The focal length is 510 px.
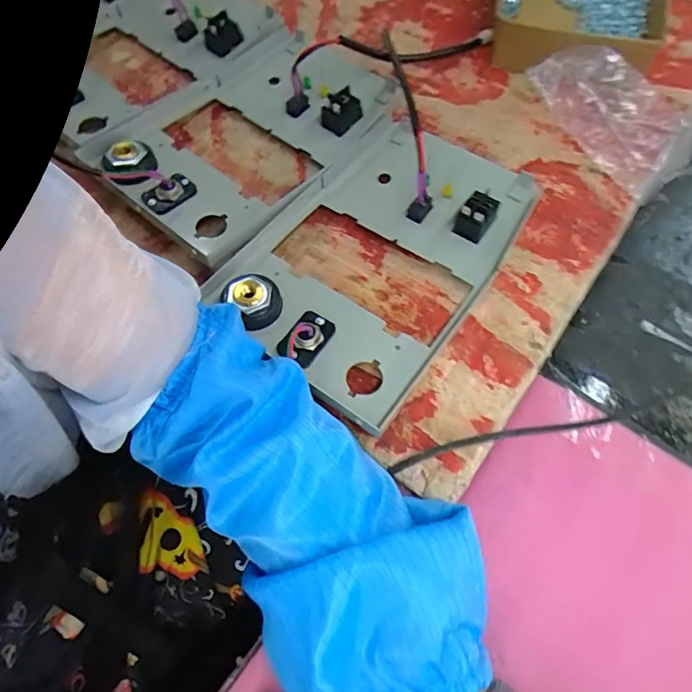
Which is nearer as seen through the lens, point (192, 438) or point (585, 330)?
point (192, 438)

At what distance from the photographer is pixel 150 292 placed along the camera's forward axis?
254 millimetres

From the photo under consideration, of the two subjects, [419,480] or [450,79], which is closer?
[419,480]

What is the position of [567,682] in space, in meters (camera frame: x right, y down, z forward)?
(0.114, 0.173, 0.264)

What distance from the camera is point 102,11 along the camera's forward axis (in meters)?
0.49

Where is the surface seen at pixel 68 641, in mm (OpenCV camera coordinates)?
(-211, 225, 391)

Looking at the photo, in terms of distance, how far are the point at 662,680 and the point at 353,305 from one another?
26.7 centimetres

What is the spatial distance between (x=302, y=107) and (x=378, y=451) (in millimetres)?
291

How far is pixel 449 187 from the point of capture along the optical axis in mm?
382

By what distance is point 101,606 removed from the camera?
0.40 metres

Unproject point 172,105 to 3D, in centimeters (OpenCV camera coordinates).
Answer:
(-15.0, -20.8, 44.5)

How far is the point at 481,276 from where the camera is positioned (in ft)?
1.18

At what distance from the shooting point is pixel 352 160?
0.41m

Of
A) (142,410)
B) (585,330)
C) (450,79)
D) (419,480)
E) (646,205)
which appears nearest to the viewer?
(142,410)

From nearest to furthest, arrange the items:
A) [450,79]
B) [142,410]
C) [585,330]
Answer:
[142,410]
[585,330]
[450,79]

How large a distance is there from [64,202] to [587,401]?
1.054 ft

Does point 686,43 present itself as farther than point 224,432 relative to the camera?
Yes

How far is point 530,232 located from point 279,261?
18.7 cm

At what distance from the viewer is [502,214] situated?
1.250ft

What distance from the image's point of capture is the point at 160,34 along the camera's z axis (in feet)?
1.57

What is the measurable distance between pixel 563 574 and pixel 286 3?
54.3 cm

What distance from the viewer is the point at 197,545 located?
0.45 metres

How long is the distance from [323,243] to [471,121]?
6.91 inches
